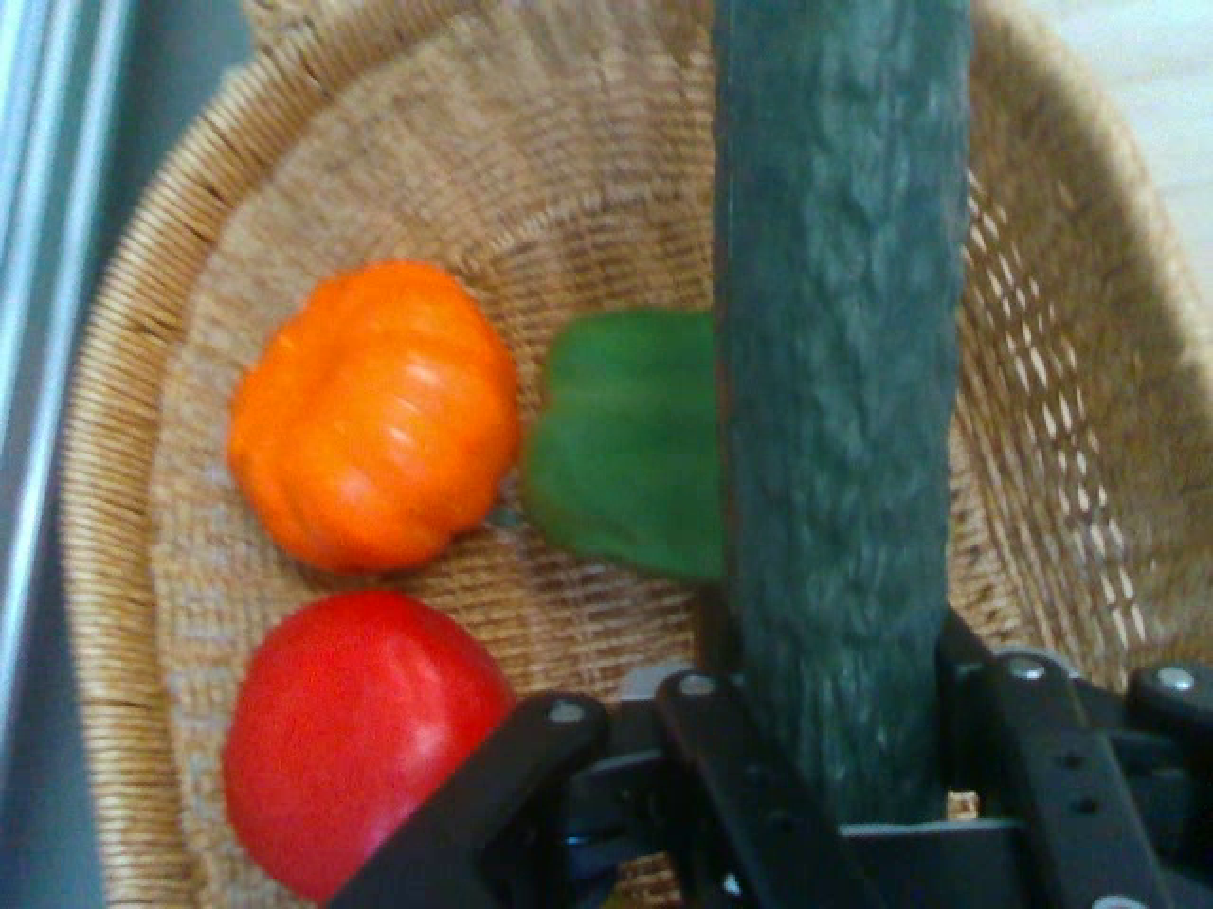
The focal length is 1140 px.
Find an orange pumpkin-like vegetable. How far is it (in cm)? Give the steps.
Location: (372, 445)
Edge pixels: (256, 510), (494, 332)
Size in pixels = √((494 - 256)² + (510 - 332)²) = 297 px
Physical size ≈ 7.2 cm
Depth = focal length · physical size / size in pixels = 1140 · 7.2 / 297 = 27.6 cm
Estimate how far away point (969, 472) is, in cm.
28.5
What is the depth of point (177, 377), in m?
0.305
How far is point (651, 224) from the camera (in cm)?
31.3
